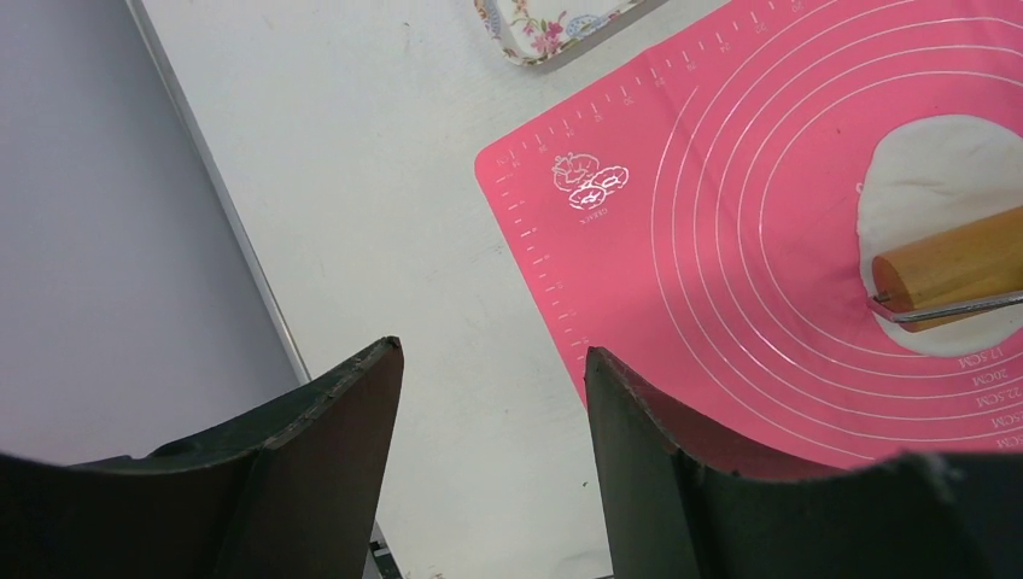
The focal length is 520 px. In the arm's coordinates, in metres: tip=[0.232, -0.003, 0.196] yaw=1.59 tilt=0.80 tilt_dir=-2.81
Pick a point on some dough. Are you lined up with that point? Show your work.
Dough: pixel (942, 181)
Going straight down, the gripper lands at: (597, 285)
Offset right in the picture: about 0.175 m
Offset up in the picture: about 0.061 m
Picture right, in the arm's axes = (cos(yaw), sin(yaw)) = (cos(1.59), sin(1.59)) = (-0.019, 1.000)
Picture up, in the arm's axes = (-sin(yaw), cos(yaw)) = (-1.000, -0.019)
Move = offset right * picture right + offset up * picture up = 0.175 * (-0.019, 1.000) + 0.061 * (-1.000, -0.019) = (-0.064, 0.174) m
Goal = tip + move = (0.232, -0.003) + (-0.064, 0.174) = (0.168, 0.171) m
Distance to move = sqrt((-0.064)^2 + 0.174^2) = 0.185 m
Lined up (within 0.02 m)? 0.185 >= 0.02, so no
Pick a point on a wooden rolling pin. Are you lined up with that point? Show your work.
Wooden rolling pin: pixel (960, 265)
Going straight down, the gripper lands at: (597, 285)
Offset right in the picture: about 0.173 m
Offset up in the picture: about 0.020 m
Picture right, in the arm's axes = (cos(yaw), sin(yaw)) = (cos(1.59), sin(1.59)) = (-0.019, 1.000)
Picture up, in the arm's axes = (-sin(yaw), cos(yaw)) = (-1.000, -0.019)
Move = offset right * picture right + offset up * picture up = 0.173 * (-0.019, 1.000) + 0.020 * (-1.000, -0.019) = (-0.023, 0.173) m
Goal = tip + move = (0.232, -0.003) + (-0.023, 0.173) = (0.209, 0.170) m
Distance to move = sqrt((-0.023)^2 + 0.173^2) = 0.175 m
Lined up (within 0.02 m)? 0.175 >= 0.02, so no
